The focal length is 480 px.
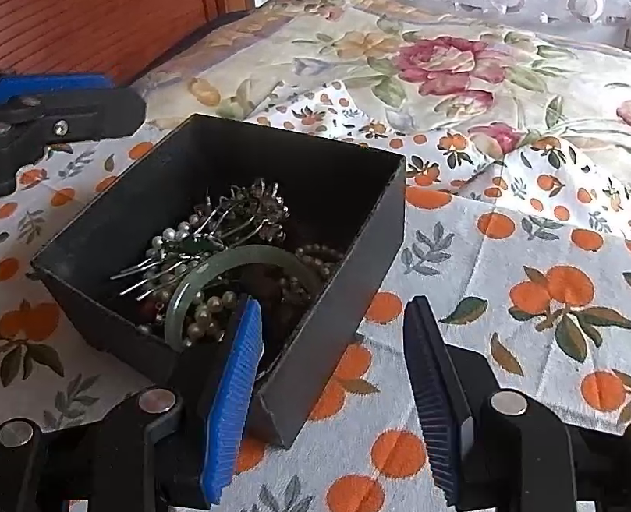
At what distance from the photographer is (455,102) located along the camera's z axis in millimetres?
869

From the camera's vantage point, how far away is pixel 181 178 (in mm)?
263

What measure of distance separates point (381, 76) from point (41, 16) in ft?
2.413

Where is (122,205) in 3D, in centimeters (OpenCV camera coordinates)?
(-9.8, -2.4, 23.0)

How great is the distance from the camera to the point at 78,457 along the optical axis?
0.233ft

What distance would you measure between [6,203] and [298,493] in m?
0.306

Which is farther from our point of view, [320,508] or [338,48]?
[338,48]

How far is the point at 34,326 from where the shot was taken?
9.25 inches

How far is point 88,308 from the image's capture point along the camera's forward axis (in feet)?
0.583

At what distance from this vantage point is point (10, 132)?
4.21 inches

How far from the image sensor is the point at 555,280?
0.221m

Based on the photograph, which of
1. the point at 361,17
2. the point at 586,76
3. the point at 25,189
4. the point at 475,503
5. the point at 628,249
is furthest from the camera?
the point at 361,17

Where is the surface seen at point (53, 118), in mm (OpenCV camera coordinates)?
(-85, -42, 134)

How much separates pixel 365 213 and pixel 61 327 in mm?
173

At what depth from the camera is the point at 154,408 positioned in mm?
79

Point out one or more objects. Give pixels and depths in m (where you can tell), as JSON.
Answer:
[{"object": "black box", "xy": [366, 213]}, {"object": "cloth", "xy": [608, 368], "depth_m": 0.184}, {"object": "green bangle", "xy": [222, 265]}]

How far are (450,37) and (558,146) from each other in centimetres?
68.4

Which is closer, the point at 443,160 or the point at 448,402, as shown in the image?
the point at 448,402
